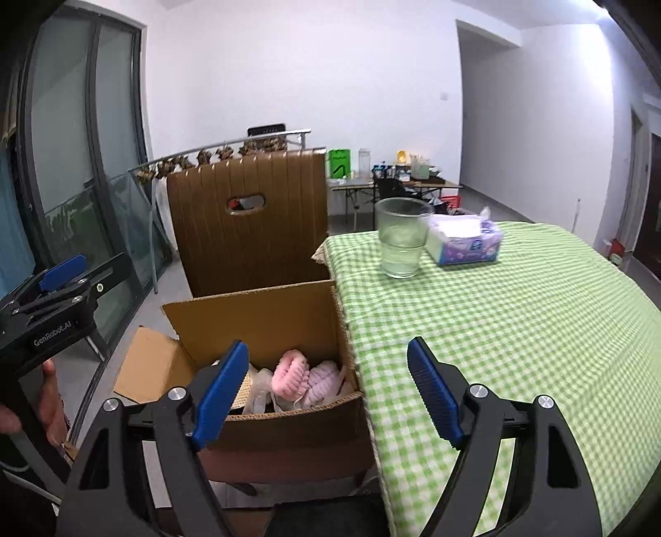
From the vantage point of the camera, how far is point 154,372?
1.052 feet

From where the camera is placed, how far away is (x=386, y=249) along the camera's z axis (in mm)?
375

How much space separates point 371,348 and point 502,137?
12.341 ft

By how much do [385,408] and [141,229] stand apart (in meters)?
2.351

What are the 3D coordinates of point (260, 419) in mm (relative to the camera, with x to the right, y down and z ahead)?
(-72, 152, 227)

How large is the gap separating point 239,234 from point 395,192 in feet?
3.903

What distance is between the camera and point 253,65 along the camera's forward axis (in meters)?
1.637

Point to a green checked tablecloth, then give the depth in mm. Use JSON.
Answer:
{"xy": [517, 331], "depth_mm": 260}

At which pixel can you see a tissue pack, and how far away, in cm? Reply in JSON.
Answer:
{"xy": [465, 244], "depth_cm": 37.8}

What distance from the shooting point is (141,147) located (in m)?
1.504

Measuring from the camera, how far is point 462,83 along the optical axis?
111.86 inches

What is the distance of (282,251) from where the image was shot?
60.4 centimetres

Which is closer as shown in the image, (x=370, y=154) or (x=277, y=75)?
(x=277, y=75)

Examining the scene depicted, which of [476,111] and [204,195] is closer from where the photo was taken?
[204,195]

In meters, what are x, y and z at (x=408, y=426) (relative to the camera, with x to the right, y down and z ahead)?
(0.070, 0.135, 0.186)

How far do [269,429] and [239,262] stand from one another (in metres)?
0.430

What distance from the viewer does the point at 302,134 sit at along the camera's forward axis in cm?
139.1

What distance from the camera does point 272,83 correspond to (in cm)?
176.0

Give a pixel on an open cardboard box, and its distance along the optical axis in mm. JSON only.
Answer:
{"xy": [256, 314], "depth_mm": 400}

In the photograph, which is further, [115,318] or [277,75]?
[277,75]
